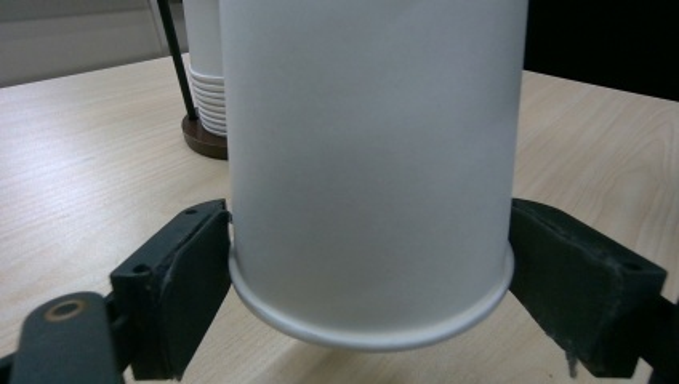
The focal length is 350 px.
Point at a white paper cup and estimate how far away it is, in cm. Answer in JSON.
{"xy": [373, 84], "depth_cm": 5.4}
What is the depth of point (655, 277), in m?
0.061
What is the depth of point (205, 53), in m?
0.228
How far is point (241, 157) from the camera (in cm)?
7.0
